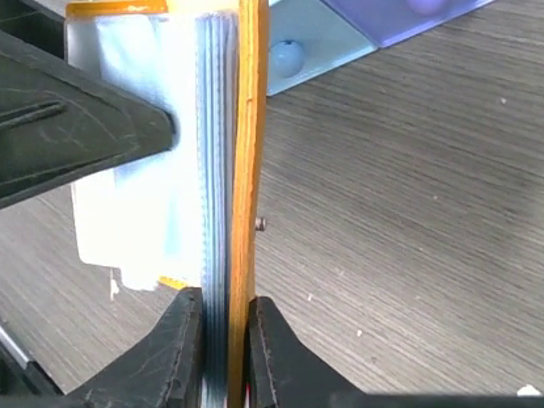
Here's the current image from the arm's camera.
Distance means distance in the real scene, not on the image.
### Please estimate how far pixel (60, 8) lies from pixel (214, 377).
Approximately 464 mm

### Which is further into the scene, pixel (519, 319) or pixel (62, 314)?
Pixel (62, 314)

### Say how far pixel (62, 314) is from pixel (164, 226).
Approximately 302 mm

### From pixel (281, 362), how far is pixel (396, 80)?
Approximately 234 mm

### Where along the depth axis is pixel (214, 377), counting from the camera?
Approximately 124 mm

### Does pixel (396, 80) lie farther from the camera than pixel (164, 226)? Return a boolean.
True

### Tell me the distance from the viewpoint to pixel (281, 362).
Approximately 95 mm

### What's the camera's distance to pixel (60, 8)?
Approximately 499 mm

